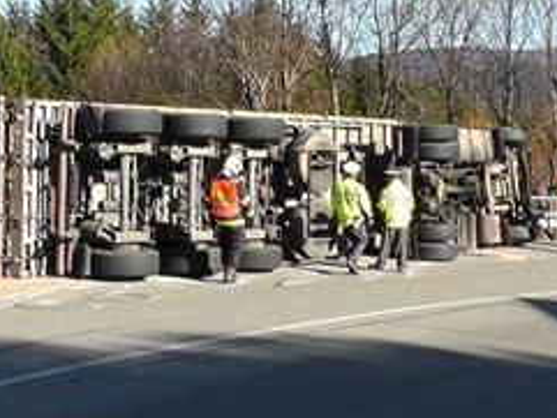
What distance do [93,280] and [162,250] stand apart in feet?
4.32

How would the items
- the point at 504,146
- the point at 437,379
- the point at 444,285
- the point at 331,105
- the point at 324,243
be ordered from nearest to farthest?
the point at 437,379
the point at 444,285
the point at 324,243
the point at 504,146
the point at 331,105

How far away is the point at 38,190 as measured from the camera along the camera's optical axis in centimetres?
1645

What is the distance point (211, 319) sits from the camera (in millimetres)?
12466

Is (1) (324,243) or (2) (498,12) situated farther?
(2) (498,12)

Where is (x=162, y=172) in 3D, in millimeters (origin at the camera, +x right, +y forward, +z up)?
(-1732, 17552, 554)

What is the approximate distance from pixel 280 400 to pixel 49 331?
386 centimetres

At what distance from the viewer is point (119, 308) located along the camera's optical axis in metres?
13.4

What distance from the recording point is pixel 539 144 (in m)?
55.9

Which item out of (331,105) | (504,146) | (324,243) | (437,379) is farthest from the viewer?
(331,105)

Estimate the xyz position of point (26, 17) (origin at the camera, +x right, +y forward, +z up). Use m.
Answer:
(-15.19, 70.48, 11.56)

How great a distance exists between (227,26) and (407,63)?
28.5ft

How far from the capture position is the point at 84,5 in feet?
225

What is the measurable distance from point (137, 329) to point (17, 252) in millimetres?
5022

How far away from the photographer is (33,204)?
1642 cm

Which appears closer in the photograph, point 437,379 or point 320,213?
point 437,379

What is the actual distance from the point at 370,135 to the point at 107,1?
51.6 m

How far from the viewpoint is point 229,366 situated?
976 cm

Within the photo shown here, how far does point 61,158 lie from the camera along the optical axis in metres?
16.4

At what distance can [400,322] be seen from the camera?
12636mm

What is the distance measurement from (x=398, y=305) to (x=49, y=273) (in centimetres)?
538

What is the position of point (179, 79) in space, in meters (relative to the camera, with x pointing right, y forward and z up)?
(-4.46, 52.51, 5.80)

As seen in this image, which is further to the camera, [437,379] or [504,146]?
[504,146]
